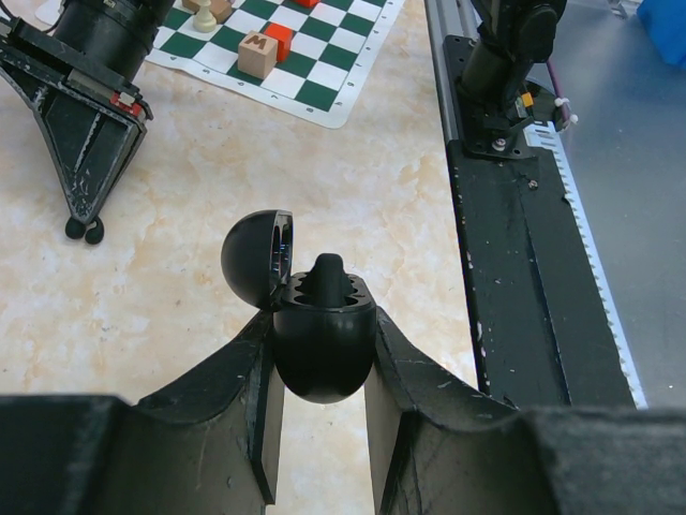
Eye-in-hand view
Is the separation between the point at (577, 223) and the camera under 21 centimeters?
No
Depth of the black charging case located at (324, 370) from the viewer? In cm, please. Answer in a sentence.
The black charging case located at (324, 370) appears at a camera distance of 10.1 centimeters.
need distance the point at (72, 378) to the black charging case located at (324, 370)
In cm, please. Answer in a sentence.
Measured in 3D, the distance from the point at (72, 378) to the black charging case located at (324, 370) is 25.3 centimeters.
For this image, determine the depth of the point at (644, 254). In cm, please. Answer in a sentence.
The z-distance from the camera to the point at (644, 254) is 44.3 centimeters.
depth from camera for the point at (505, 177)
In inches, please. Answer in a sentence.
Looking through the camera, the point at (505, 177) is about 18.1 inches away.
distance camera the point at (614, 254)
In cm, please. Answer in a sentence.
In this image, the depth of the point at (614, 254) is roughly 43.5 centimeters.
